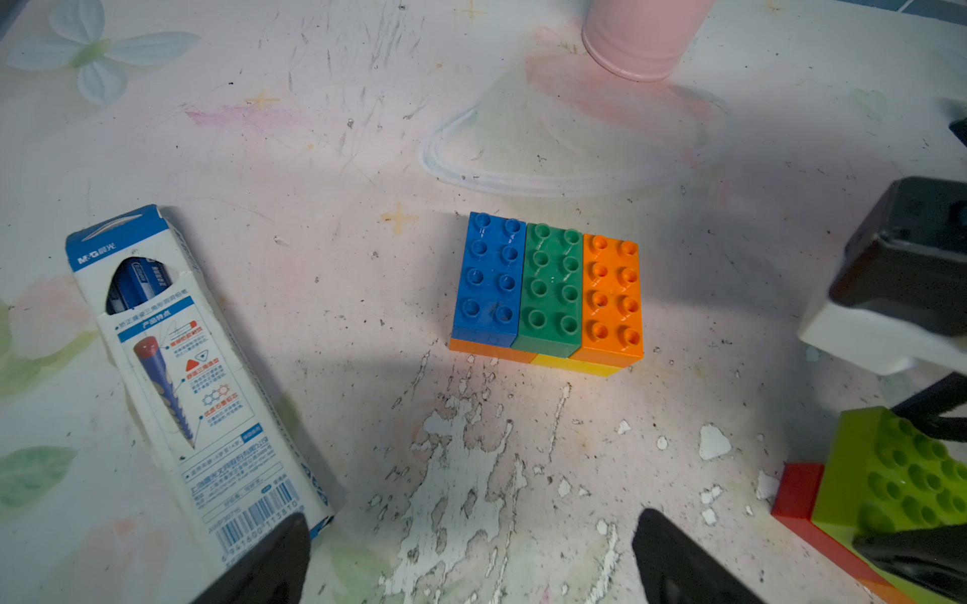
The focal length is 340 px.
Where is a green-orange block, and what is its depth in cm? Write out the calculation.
Position in the image: (549, 328)
Edges: (523, 286), (581, 294)
Span in the image = sqrt((581 - 523)^2 + (294 - 286)^2) = 59 px
True span ≈ 3.0 cm
Depth = focal length * true span / span in the image = 340 * 3.0 / 59 = 17.3 cm
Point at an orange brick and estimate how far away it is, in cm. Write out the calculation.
Position in the image: (458, 345)
Edges: (450, 344), (533, 359)
Span in the image = sqrt((533 - 450)^2 + (359 - 344)^2) = 84 px
True span ≈ 4.8 cm
Depth = focal length * true span / span in the image = 340 * 4.8 / 84 = 19.4 cm
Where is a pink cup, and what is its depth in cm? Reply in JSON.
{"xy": [636, 34], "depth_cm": 26.8}
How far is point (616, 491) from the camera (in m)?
0.182
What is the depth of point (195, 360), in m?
0.169
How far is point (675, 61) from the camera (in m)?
0.290
